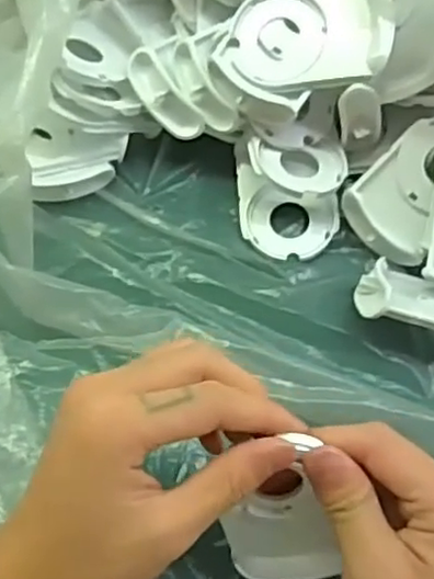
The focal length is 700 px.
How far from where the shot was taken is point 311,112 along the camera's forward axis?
436 millimetres

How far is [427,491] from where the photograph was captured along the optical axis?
0.259m

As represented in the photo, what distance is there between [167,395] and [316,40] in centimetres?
23.9

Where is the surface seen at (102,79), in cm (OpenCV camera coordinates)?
(-6.8, -11.9, 41.5)

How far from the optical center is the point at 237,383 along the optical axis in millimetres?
273

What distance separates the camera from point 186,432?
252 mm

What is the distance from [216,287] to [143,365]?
5.55 inches

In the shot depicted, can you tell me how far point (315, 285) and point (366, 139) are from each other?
95mm

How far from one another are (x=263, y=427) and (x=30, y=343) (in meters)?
0.169

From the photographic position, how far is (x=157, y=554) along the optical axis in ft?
0.816

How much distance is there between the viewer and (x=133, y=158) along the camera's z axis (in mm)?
447

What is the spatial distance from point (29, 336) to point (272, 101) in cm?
18.6

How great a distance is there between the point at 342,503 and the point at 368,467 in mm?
17

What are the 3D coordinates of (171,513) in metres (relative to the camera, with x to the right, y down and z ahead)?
(-0.017, 0.082, 0.248)

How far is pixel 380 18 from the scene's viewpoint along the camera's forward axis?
39.5 centimetres

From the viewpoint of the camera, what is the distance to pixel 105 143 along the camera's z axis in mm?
435

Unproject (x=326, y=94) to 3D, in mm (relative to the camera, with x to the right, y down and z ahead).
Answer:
(62, -112, 432)

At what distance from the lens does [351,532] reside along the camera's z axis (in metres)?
0.264
